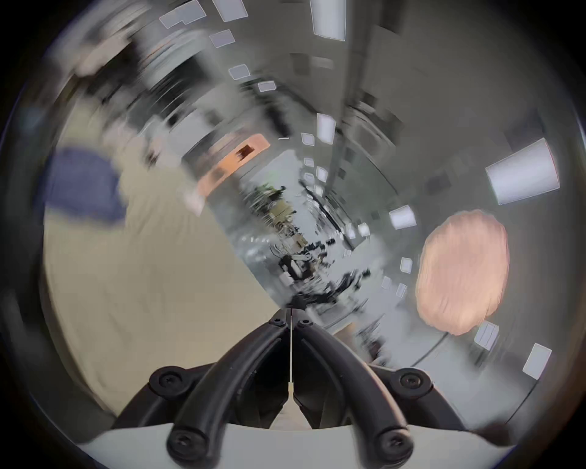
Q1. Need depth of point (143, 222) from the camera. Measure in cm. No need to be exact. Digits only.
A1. 35

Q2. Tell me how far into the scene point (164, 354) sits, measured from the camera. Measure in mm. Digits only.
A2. 276

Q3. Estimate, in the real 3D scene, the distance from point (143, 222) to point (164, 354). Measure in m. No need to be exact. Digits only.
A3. 0.34

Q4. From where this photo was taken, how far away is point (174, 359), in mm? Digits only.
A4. 300

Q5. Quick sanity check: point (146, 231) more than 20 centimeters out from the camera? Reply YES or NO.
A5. YES.

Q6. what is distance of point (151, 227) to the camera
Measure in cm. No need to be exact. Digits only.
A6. 38

